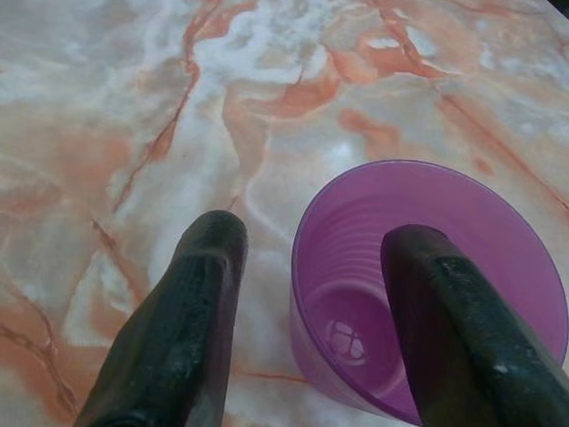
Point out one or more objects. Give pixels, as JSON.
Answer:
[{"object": "cup", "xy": [353, 247]}]

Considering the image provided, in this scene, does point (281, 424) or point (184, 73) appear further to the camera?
point (184, 73)

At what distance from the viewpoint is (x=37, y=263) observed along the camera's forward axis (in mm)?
178

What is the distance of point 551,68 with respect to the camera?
0.306m

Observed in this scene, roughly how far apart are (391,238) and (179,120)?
172 mm

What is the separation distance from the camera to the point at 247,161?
0.728ft

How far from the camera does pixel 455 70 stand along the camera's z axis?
0.945 feet

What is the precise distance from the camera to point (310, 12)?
0.304 metres

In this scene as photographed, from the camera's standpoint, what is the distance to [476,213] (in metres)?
0.123

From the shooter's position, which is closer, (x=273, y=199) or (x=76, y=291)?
(x=76, y=291)

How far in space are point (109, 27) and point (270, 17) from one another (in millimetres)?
114

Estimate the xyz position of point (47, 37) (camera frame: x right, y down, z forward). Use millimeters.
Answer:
(-154, -114, 255)

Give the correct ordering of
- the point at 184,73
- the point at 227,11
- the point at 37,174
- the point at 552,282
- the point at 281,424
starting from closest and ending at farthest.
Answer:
1. the point at 552,282
2. the point at 281,424
3. the point at 37,174
4. the point at 184,73
5. the point at 227,11

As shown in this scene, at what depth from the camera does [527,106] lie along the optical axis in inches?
10.94

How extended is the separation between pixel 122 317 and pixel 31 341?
0.118 feet

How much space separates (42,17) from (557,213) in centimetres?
35.4

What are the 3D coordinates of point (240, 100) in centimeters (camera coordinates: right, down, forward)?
(-2.8, -7.0, 24.5)

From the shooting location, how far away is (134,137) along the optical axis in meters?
0.221
